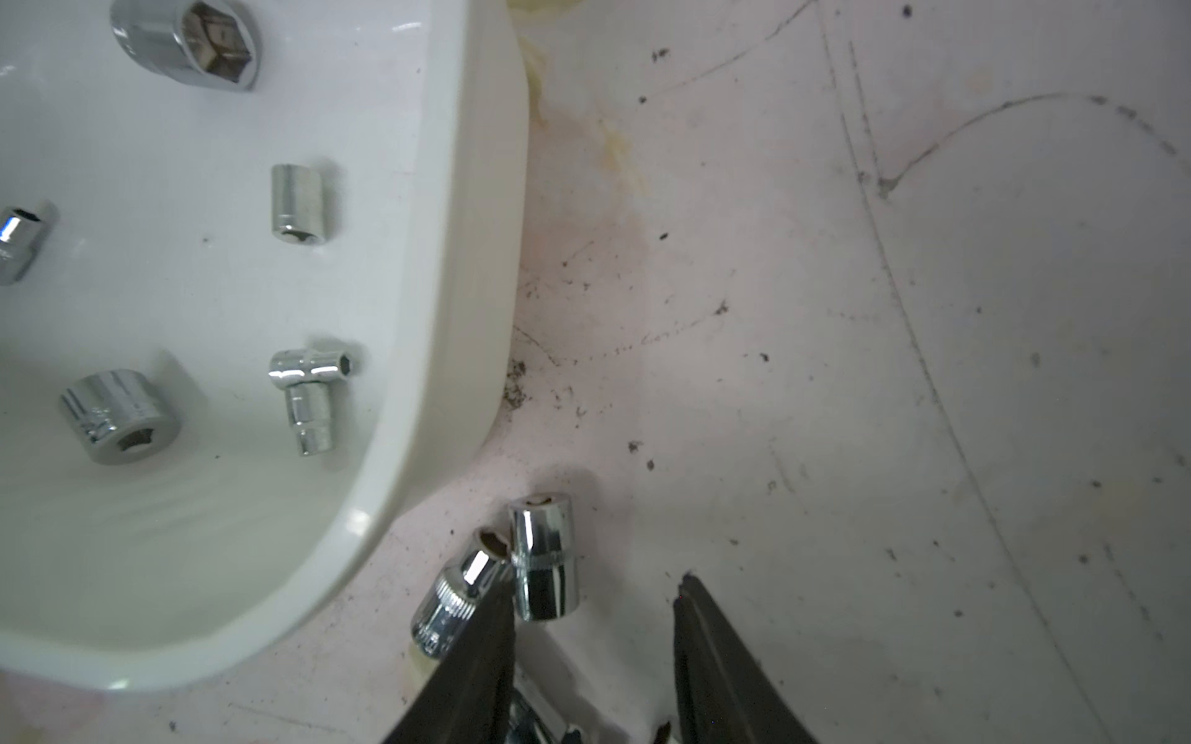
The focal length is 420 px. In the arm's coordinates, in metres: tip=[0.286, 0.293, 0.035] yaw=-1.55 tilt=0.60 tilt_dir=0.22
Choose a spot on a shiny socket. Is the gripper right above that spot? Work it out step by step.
Shiny socket: at (543, 531)
Spot straight below the gripper: (602, 571)
Error right in the picture ≈ -0.014 m
Error up in the picture ≈ 0.012 m
Picture right, in the arm's axes = (cos(yaw), sin(yaw)) = (cos(-1.55), sin(-1.55)) = (0.021, -1.000)
Picture up, in the arm's axes = (-sin(yaw), cos(yaw)) = (1.000, 0.021)
Move = error right × picture right + error up × picture up = -0.014 × (0.021, -1.000) + 0.012 × (1.000, 0.021) = (0.012, 0.014) m
Target = tip + move = (0.286, 0.293) + (0.012, 0.014) = (0.298, 0.307) m
Distance to move = √(0.012² + 0.014²) = 0.018 m
Lined up (within 0.02 m)? 0.018 < 0.02, so yes
